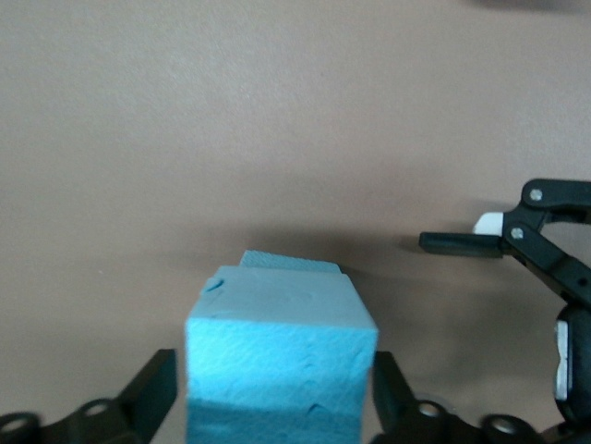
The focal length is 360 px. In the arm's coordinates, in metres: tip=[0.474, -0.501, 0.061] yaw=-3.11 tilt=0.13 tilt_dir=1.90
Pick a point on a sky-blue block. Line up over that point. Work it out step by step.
Sky-blue block: pixel (282, 339)
Where the gripper would land: (275, 361)
Offset right in the image ≈ 0.004 m
Offset up in the image ≈ 0.036 m
Image right, in the arm's axes = (cos(yaw), sin(yaw)) = (cos(-3.11), sin(-3.11)) = (-1.000, -0.032)
Image up, in the arm's axes = (-sin(yaw), cos(yaw)) = (0.032, -1.000)
Move = offset right * image right + offset up * image up = 0.004 * (-1.000, -0.032) + 0.036 * (0.032, -1.000) = (-0.003, -0.036) m
Goal = tip + move = (0.474, -0.501) + (-0.003, -0.036) = (0.471, -0.537) m
Distance to move = sqrt((-0.003)^2 + (-0.036)^2) = 0.036 m
Lined up before the move (within 0.02 m)? 0.036 >= 0.02, so no
